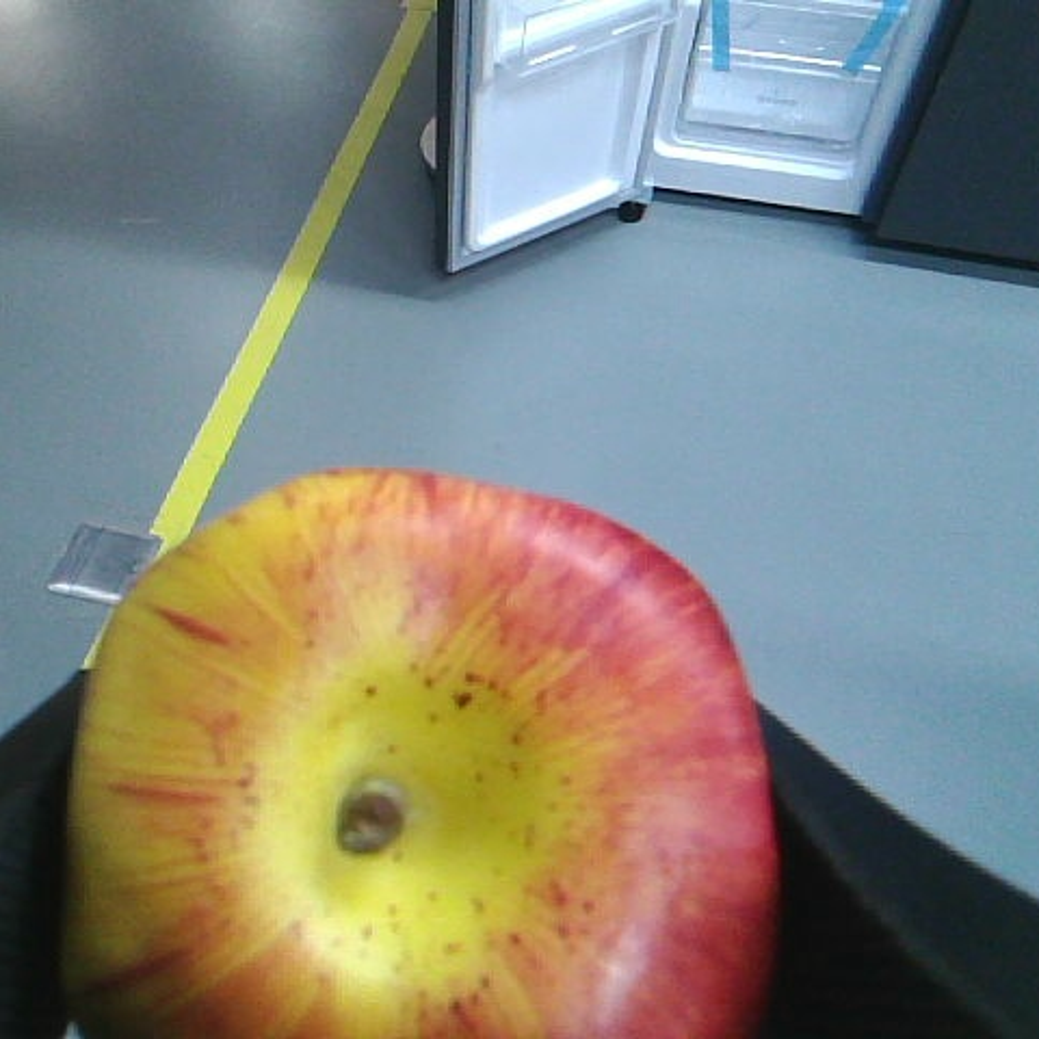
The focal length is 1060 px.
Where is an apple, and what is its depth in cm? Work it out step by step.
Location: (421, 769)
Edges: (76, 754), (765, 754)
Apparent span = 765 - 76 = 689 px
Real span: about 6.1 cm
Depth = focal length * real span / apparent span = 1060 * 6.1 / 689 = 9.4 cm
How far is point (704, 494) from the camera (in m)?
1.484
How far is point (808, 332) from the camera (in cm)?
167.3
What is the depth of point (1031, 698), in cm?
128.9
